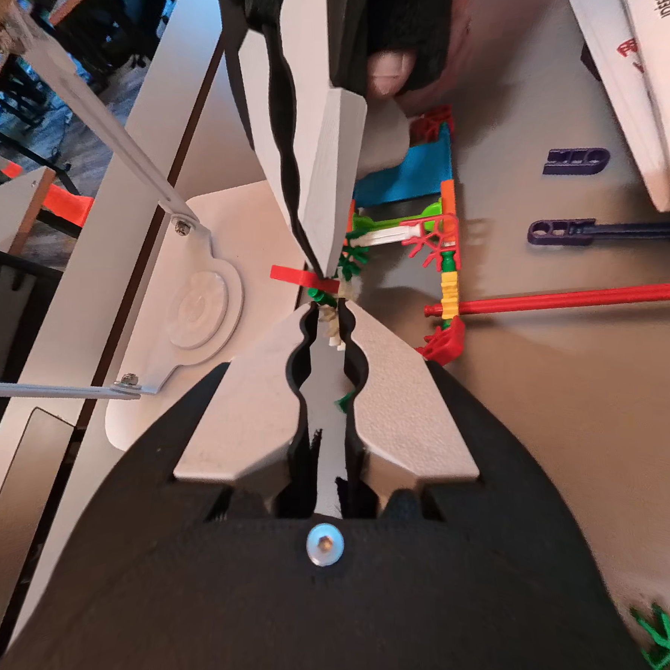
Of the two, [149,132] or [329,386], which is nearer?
[329,386]

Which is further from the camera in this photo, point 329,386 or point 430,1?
point 329,386

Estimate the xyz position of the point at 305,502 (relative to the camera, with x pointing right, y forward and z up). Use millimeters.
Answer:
(-15, 159, -88)

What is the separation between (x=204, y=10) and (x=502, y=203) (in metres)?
0.516

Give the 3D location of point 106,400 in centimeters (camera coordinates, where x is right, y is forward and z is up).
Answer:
(-20.2, 26.3, -5.8)

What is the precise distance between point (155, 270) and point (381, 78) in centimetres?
25.2

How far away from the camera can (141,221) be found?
1.059ft

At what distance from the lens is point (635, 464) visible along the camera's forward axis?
11.1 centimetres

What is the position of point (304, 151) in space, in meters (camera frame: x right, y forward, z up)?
(-0.011, 0.110, 0.067)

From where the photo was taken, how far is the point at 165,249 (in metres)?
0.278

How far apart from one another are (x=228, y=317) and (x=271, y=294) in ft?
0.117

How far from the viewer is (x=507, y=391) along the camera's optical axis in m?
0.134

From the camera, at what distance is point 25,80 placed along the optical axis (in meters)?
3.877

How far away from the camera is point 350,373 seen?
108 mm

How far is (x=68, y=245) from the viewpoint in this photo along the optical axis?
8.283 ft

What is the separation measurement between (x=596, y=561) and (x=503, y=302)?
0.098 meters

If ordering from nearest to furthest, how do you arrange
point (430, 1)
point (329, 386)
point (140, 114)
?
point (430, 1), point (329, 386), point (140, 114)

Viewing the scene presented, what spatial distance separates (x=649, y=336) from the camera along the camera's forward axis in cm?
11.9

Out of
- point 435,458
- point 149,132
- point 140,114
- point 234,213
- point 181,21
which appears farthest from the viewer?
point 181,21

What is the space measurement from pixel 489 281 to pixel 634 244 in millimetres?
55

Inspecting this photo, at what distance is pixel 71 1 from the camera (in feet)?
4.865

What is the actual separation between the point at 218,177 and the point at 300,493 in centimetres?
27.5

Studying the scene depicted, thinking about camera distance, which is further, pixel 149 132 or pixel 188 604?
pixel 149 132
